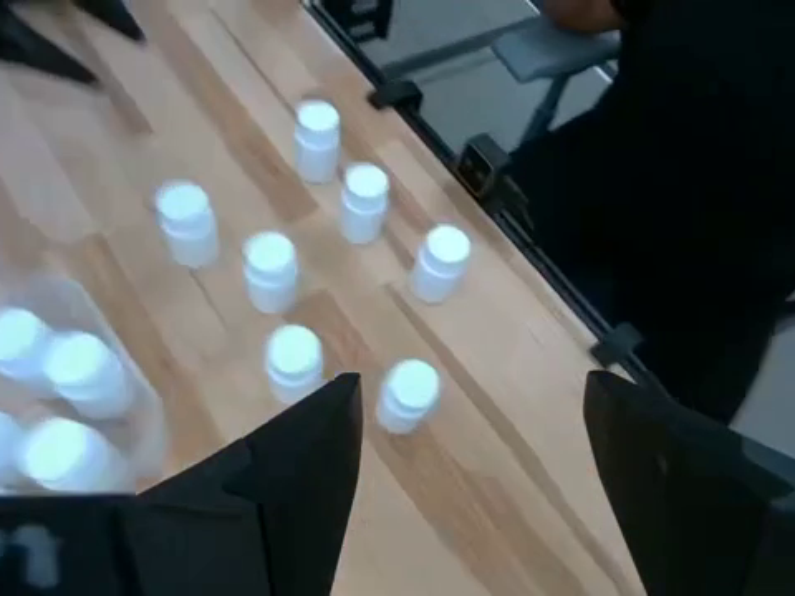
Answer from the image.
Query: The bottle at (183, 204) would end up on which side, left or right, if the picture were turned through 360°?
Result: left
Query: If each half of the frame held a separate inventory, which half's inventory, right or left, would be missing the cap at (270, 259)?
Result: right
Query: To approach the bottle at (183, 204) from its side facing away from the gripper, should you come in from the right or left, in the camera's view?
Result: left
